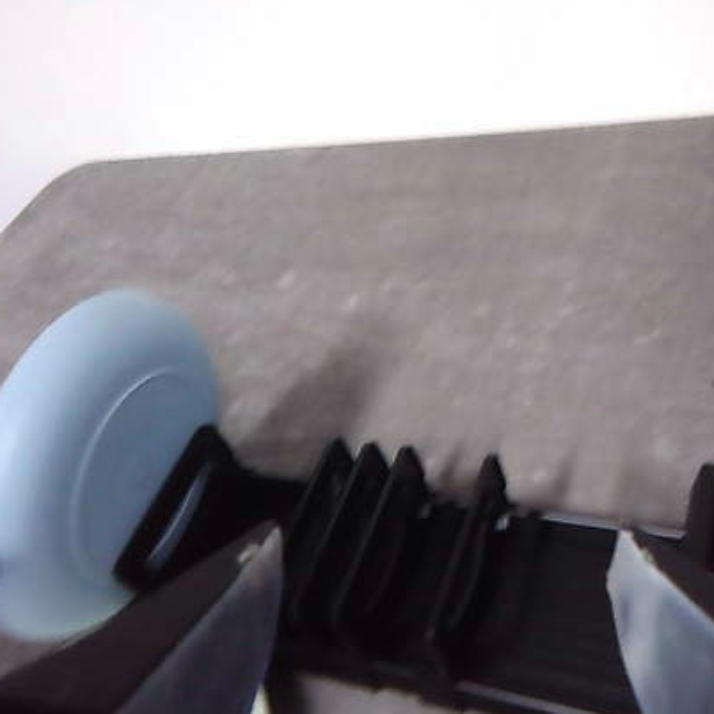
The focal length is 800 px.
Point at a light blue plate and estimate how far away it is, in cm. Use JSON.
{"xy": [98, 409], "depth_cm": 39.3}
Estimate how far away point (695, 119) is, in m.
0.681
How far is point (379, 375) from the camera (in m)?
0.592
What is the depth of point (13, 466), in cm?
35.8
